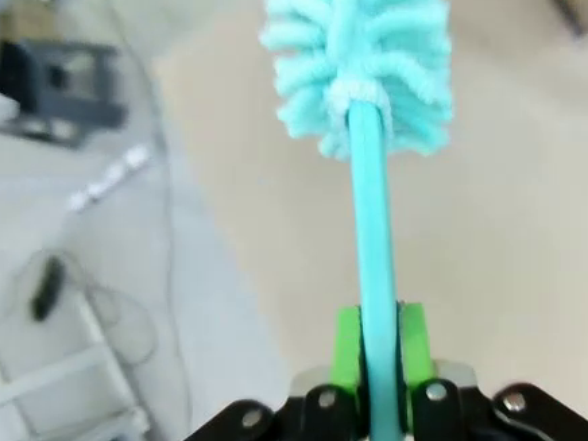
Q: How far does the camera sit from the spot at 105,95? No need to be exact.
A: 6ft.
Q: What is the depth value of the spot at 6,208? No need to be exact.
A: 7ft.
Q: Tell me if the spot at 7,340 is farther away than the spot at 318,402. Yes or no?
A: Yes.
